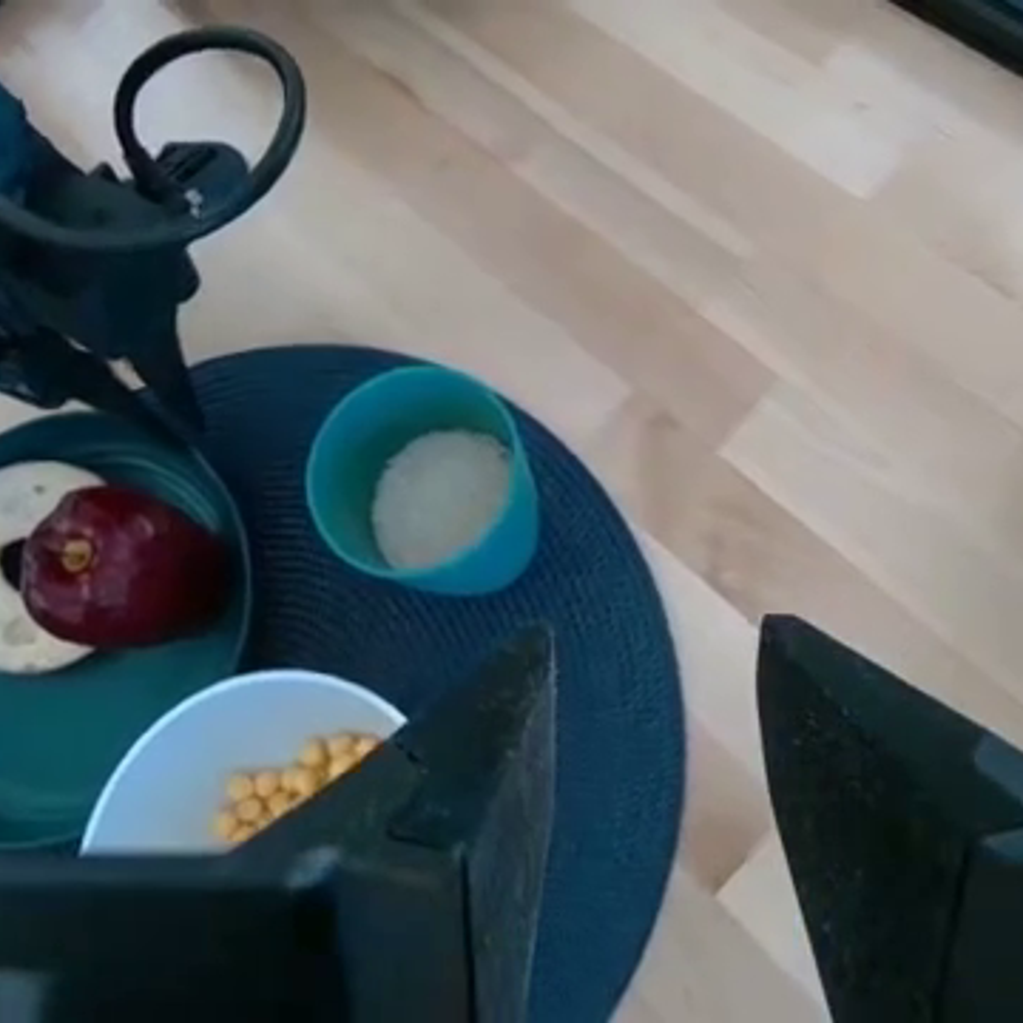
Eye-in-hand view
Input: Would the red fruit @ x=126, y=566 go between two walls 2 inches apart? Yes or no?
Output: no
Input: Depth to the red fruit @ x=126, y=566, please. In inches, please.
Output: ~14.8 inches
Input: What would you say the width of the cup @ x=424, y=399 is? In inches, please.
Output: ~3.2 inches
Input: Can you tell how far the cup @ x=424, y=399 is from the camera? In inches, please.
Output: ~14.1 inches
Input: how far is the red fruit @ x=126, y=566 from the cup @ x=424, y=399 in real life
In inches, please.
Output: ~5.6 inches
